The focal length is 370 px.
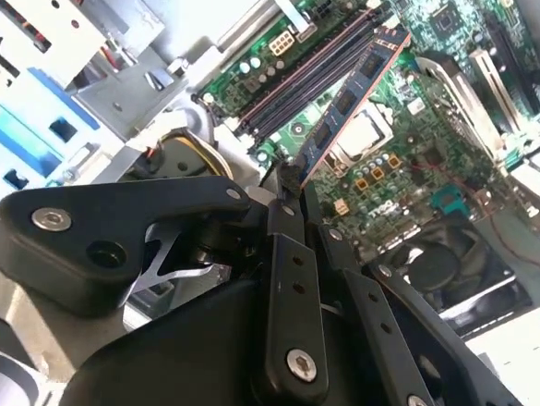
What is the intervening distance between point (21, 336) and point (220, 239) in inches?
2.08

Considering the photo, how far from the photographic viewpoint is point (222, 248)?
4.29 inches

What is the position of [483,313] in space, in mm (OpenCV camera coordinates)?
(151, 79, 254)

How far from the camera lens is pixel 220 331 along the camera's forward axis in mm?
70

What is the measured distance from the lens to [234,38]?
1.031ft

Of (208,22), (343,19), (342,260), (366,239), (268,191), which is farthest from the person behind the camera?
(366,239)

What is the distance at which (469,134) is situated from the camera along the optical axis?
27.6 cm

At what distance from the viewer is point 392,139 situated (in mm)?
341

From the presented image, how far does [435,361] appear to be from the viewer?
0.089m

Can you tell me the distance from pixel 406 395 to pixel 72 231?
0.069 meters

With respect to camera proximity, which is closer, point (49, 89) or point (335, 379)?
point (335, 379)

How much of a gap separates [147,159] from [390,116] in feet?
0.710

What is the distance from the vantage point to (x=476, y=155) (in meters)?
0.301

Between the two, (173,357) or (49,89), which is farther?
(49,89)

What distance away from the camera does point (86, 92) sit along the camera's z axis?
0.638 ft

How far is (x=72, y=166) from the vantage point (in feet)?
0.651

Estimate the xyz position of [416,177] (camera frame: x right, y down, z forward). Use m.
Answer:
(0.145, -0.026, 0.358)

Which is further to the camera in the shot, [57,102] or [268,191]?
[57,102]

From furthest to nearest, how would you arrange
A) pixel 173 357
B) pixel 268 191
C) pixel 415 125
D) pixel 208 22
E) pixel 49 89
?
pixel 415 125 → pixel 208 22 → pixel 49 89 → pixel 268 191 → pixel 173 357

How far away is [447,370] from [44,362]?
0.280 feet

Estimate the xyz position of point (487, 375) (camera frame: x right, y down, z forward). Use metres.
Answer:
(0.051, 0.041, 0.084)

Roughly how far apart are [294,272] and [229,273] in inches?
1.38
